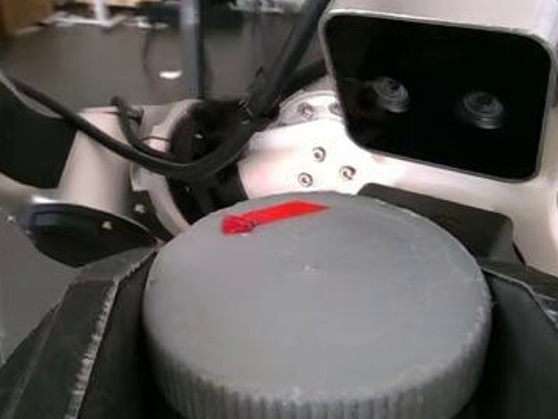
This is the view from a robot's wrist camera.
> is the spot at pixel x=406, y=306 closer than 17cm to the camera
yes
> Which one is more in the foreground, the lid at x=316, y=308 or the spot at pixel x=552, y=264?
the lid at x=316, y=308
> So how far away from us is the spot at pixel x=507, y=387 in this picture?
8.0cm
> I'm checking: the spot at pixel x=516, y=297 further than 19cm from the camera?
no
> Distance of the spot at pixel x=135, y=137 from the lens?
26.5cm
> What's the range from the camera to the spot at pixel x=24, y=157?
26.1cm
